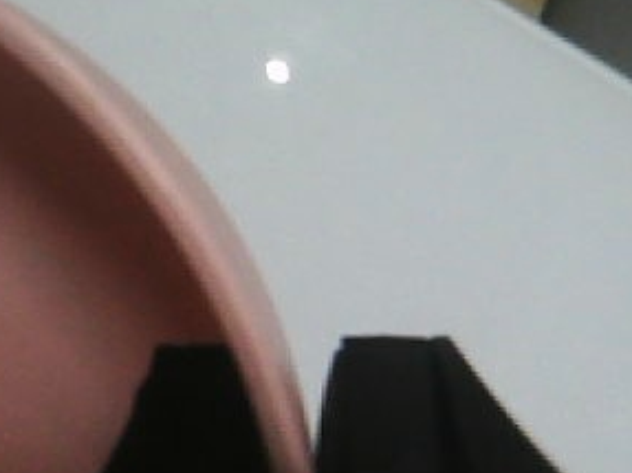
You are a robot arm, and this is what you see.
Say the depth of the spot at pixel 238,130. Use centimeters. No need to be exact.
It's roughly 58 cm from the lens.
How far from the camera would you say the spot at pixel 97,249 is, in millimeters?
It's about 132 mm away.
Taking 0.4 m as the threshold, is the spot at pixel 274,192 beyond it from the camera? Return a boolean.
True
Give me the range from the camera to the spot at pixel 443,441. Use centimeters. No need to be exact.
Looks like 10 cm.
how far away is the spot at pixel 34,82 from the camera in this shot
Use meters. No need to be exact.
The spot at pixel 34,82 sits about 0.11 m away.
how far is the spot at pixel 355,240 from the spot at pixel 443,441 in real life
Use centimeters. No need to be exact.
Just about 44 cm.
